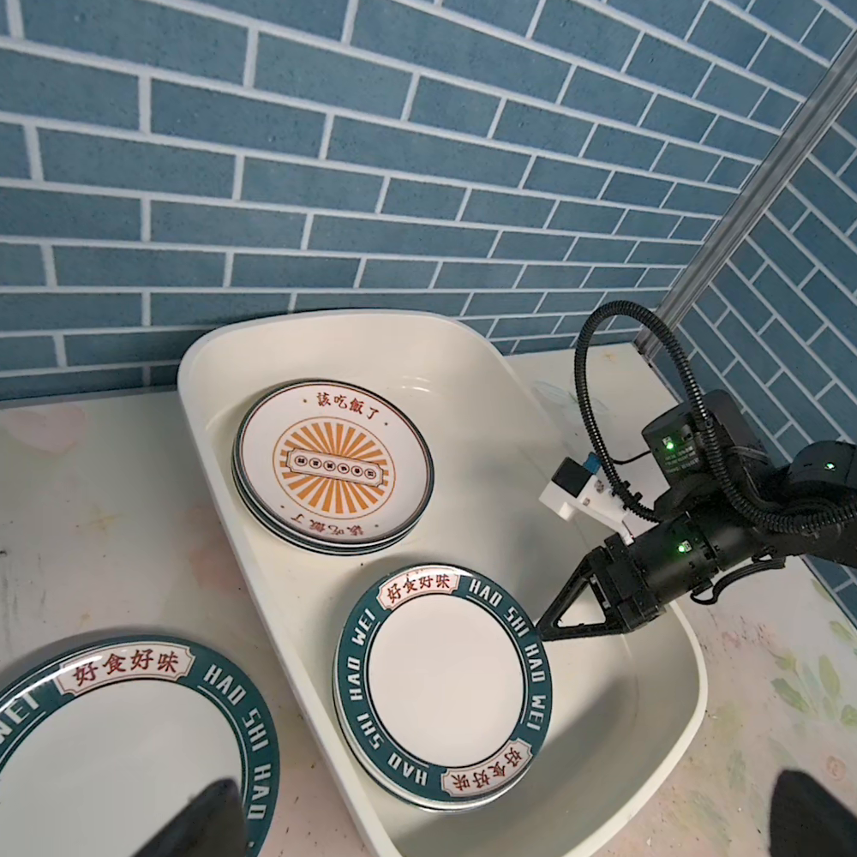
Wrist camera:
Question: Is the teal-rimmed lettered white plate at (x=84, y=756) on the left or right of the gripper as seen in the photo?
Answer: left

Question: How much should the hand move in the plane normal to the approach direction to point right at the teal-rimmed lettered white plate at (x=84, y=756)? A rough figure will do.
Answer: 0.26 meters to the left, 0.22 meters down

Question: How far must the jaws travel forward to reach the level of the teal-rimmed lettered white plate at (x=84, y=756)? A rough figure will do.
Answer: 0.19 meters

